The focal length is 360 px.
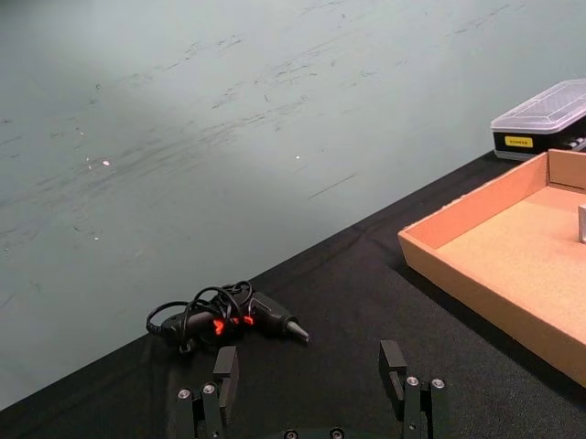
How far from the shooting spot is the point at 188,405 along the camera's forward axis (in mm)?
146

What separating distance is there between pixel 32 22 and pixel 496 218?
0.682 metres

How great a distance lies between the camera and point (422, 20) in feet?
2.320

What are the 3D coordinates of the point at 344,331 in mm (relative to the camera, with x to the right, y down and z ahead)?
(44, 103, 317)

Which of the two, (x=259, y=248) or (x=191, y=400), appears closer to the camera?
(x=191, y=400)

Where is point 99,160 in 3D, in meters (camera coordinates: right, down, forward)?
(-0.330, -0.091, 0.607)

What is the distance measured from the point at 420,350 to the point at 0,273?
0.687 metres

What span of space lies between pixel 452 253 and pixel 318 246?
165 mm

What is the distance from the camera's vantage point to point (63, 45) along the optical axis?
547mm

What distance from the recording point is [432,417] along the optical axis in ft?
0.462

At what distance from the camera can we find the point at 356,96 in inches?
28.05

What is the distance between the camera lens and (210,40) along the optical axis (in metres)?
0.606

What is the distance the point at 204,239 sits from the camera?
0.700 m

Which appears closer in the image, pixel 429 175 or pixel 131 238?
pixel 131 238

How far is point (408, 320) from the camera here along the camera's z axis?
11.88 inches

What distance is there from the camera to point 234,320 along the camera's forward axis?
0.346m

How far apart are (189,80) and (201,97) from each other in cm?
3.4

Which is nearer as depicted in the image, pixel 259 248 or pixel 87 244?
pixel 87 244

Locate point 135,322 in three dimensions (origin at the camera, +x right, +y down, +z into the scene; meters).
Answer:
(-0.313, 0.213, 0.704)

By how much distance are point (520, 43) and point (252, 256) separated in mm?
752

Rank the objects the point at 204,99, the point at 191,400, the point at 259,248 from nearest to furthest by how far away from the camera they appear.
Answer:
the point at 191,400 → the point at 204,99 → the point at 259,248

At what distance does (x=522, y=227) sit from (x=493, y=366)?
0.549 ft

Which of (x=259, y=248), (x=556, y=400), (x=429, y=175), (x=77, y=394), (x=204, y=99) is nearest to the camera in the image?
(x=556, y=400)
